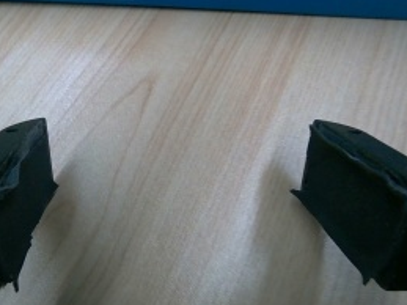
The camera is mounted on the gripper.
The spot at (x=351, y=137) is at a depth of 0.081 meters.
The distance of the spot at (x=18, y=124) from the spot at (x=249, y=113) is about 0.071 meters.
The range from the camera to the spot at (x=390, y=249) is 0.069 meters.
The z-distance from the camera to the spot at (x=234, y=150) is 0.109 meters.
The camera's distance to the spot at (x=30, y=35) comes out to 0.114 meters.
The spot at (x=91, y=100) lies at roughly 0.109 meters from the camera.
